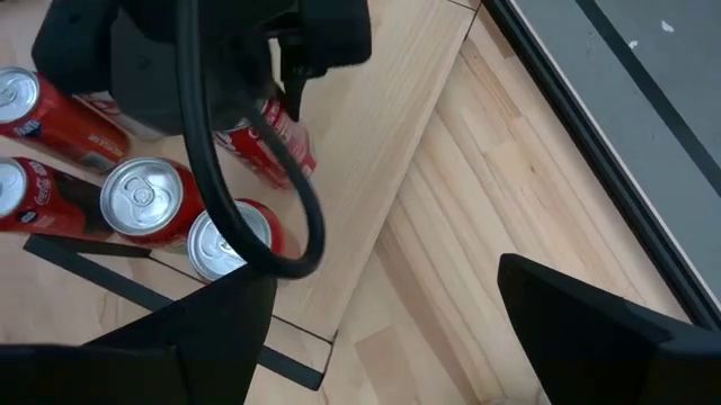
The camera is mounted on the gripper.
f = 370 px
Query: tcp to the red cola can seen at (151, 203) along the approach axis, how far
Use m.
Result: Looks like 0.133 m.
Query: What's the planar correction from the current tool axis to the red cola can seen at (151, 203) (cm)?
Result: You'd move 14.9 cm to the left and 2.9 cm down.
